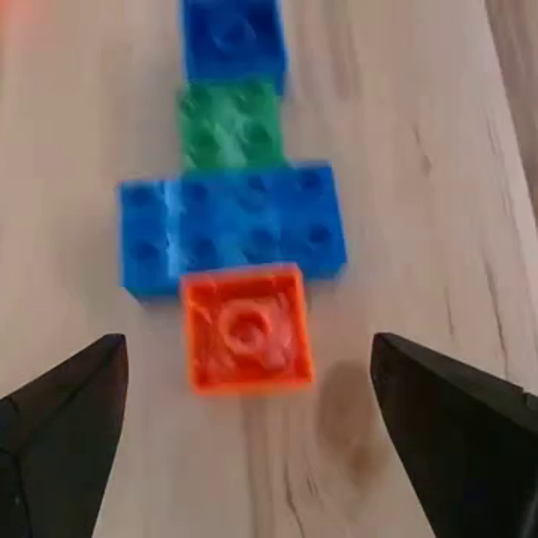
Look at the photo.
Query: Is the longer blue brick at (230, 224) at most 4 cm off-axis relative to the gripper?
Result: yep
Query: In reach or out of reach: with a 5 cm straight-line reach from the fingertips, is the orange cube at (244, 329) within reach?
Result: yep
